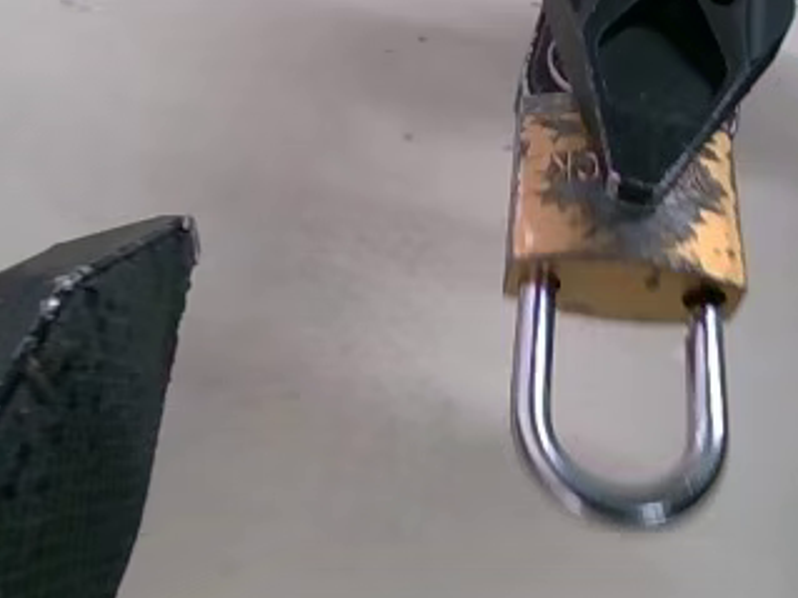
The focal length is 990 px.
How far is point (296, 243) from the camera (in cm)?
23.2
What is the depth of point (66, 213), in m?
0.221
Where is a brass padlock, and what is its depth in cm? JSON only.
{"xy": [591, 253], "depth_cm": 10.2}
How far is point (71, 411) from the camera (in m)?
0.071
